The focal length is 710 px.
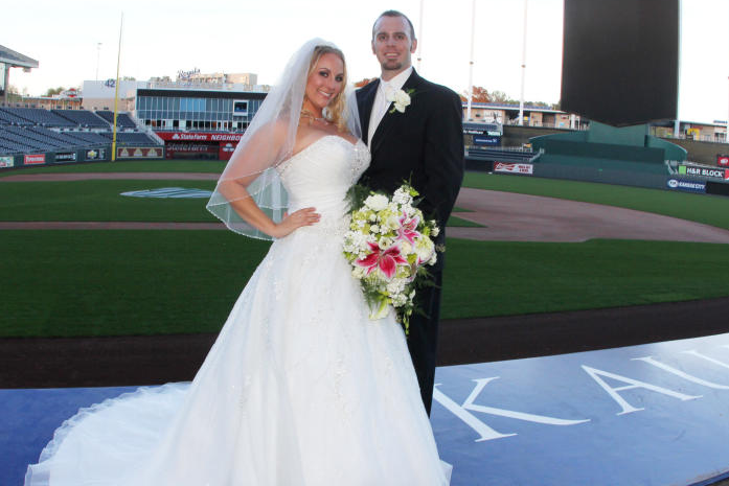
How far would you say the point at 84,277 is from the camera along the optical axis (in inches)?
423

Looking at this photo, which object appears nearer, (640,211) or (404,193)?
(404,193)

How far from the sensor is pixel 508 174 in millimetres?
48954

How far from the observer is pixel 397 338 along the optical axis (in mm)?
3501

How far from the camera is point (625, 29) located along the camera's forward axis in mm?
44219

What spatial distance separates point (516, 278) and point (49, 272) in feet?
24.4

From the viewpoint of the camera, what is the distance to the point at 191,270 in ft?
37.9

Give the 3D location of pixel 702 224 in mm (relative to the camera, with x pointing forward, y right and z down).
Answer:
(23106, 10967, -609)

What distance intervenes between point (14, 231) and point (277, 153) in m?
14.0

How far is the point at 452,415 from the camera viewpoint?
15.0 ft

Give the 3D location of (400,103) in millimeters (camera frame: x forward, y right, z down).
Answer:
(3454, 172, -670)

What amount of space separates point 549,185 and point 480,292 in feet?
101

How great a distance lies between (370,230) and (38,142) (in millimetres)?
53304

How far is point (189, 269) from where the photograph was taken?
11617 mm

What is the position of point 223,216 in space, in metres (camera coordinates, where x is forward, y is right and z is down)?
(3.87, -0.77, -0.14)

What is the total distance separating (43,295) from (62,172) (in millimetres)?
29842

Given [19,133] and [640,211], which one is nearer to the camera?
[640,211]

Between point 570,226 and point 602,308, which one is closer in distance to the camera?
point 602,308

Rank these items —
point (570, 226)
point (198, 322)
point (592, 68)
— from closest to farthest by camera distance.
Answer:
point (198, 322) → point (570, 226) → point (592, 68)

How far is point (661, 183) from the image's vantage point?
41.8 meters

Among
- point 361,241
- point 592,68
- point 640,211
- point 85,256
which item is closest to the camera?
point 361,241

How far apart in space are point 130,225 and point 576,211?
50.8 ft

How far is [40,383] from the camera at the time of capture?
20.0 feet
